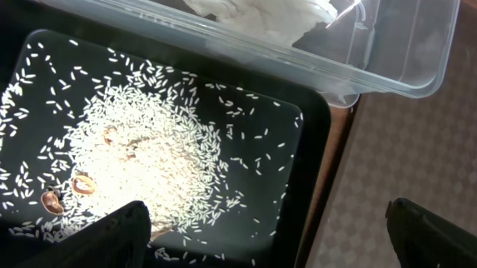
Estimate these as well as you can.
What forward advance puts the fingertips level with the tissue @ (269, 2)?
~18.5 centimeters
How far left/right, up/down and in/out from the fingertips is the black tray @ (27, 17)?
left: 18.3 centimeters, up: 5.2 centimeters and forward: 14.7 centimeters
For alignment with the tissue @ (269, 2), how much vertical motion in the tool frame does the gripper need?
up: 6.0 centimeters
